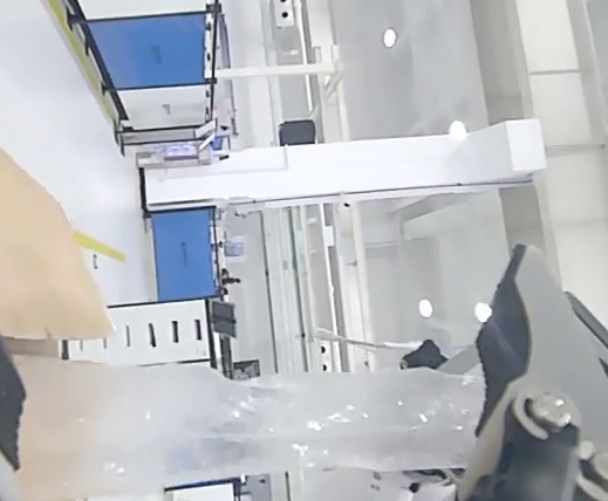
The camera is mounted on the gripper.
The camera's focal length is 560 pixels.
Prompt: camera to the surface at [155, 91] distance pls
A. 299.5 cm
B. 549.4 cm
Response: B

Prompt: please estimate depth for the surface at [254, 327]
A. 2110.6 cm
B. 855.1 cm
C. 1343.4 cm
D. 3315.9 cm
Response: B

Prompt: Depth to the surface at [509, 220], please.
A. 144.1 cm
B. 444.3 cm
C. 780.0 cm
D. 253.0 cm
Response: C

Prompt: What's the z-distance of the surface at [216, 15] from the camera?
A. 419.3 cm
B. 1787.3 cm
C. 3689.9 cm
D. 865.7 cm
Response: A

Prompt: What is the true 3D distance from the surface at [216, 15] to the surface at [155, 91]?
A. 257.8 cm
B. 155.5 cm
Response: B

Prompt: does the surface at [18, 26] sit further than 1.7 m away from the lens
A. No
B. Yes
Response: B

